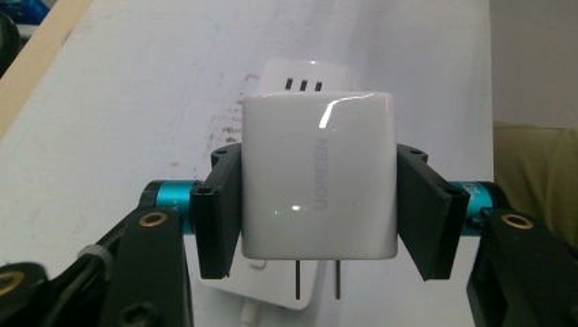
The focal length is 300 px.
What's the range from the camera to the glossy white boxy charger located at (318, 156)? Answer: about 9.3 centimeters
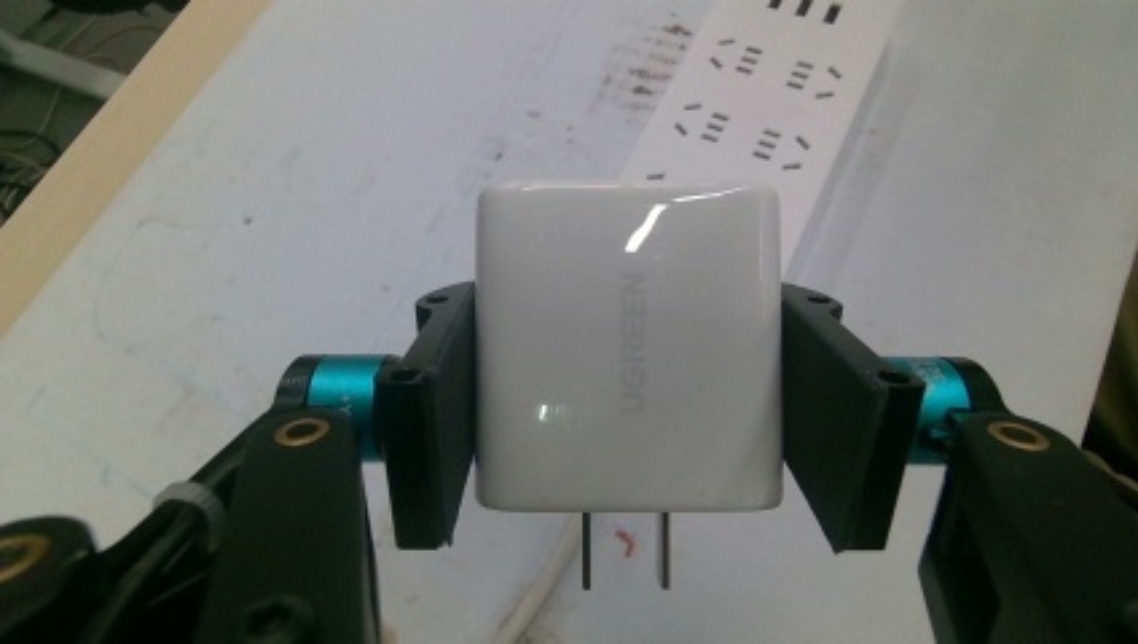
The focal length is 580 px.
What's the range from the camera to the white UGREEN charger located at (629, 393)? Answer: about 9.4 centimeters
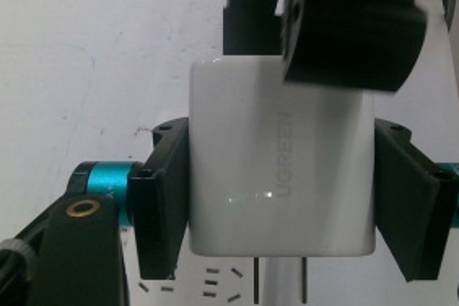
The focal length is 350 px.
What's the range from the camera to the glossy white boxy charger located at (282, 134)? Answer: about 9.3 centimeters
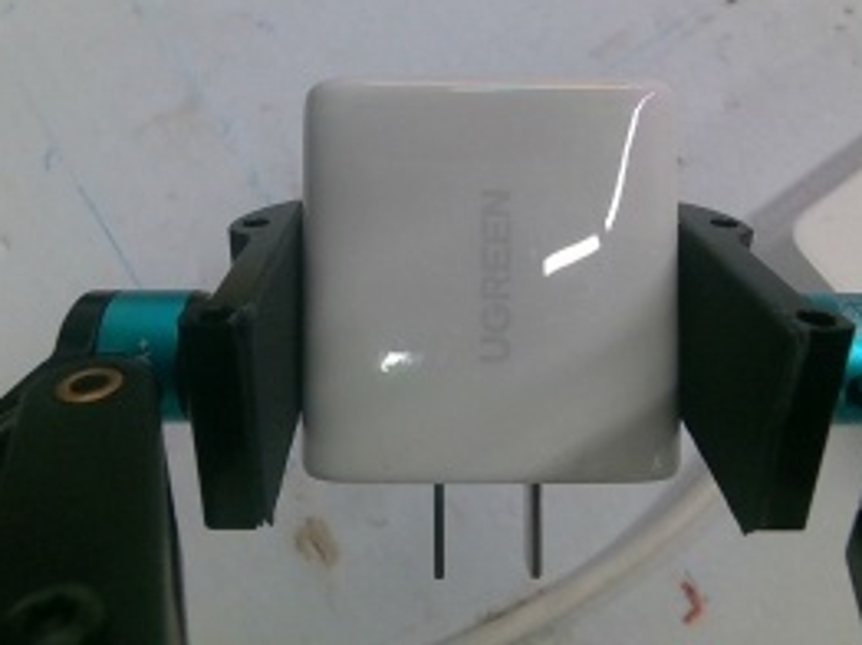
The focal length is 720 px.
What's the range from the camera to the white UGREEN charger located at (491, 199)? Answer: about 9.5 centimeters
